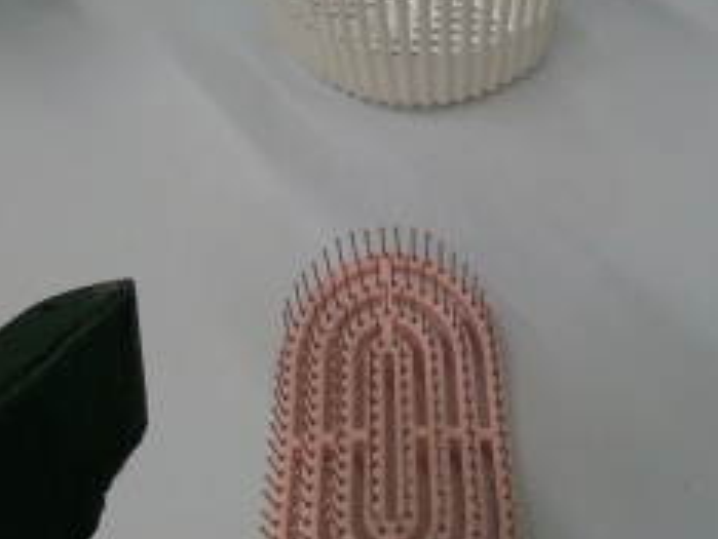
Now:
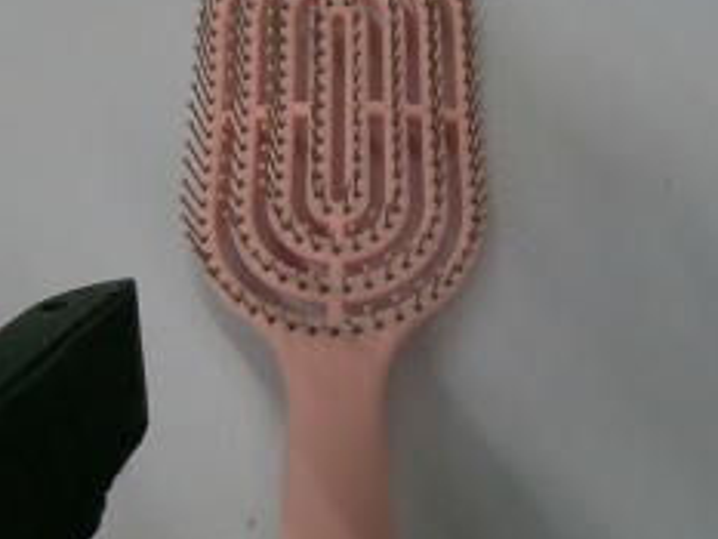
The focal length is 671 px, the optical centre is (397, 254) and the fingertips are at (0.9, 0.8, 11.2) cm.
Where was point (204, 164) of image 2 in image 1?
[279, 487]
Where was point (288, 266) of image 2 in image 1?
out of view
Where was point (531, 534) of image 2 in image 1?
out of view
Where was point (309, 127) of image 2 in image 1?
[366, 452]
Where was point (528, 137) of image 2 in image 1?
[554, 448]
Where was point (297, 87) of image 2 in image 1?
[355, 416]
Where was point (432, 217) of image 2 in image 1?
[473, 534]
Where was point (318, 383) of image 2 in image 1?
out of view
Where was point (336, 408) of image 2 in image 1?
out of view
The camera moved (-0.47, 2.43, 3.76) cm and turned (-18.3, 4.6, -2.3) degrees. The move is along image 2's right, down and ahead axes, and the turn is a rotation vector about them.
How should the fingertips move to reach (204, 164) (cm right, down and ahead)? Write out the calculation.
Same point in image 1: (279, 487)
Lens distortion: small
Without the rotation = (279, 487) rotated by (18.3, -4.6, 2.3) degrees = (225, 260)
Shift in y = 260 - 164 = 96 px
Pixels from centre = 260 - 254 = 6 px
Depth = (focal length * move down - pixels from centre * move ahead) / shift = (671 * 2.43 - 6 * 3.76) / 96 = (1630.53 - 22.56) / 96 = 1607.97 / 96 = 16.7 cm
Right of the camera = (x - centre x) * depth / focal length = (204 - 397) * 16.7 / 671 = -4.8 cm
Down from the camera = (y - centre y) * depth / focal length = (164 - 254) * 16.7 / 671 = -2.2 cm
From the fingertips = (right, down, depth) - fingertips = (-4.8, -2.2, 16.7) - (0.9, 0.8, 11.2) = (-5.7, -3.0, 5.5) cm
Between the fingers? no
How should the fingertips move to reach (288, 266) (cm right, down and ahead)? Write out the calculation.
Same point in image 1: out of view, so can't triangulate
Depth by eye ~ 15.8 cm
Right of the camera = (x - centre x) * depth / focal length = (288 - 397) * 15.8 / 671 = -2.6 cm
Down from the camera = (y - centre y) * depth / focal length = (266 - 254) * 15.8 / 671 = 0.3 cm
From the fingertips = (right, down, depth) - fingertips = (-2.6, 0.3, 15.8) - (0.9, 0.8, 11.2) = (-3.5, -0.5, 4.6) cm
Between the fingers? no
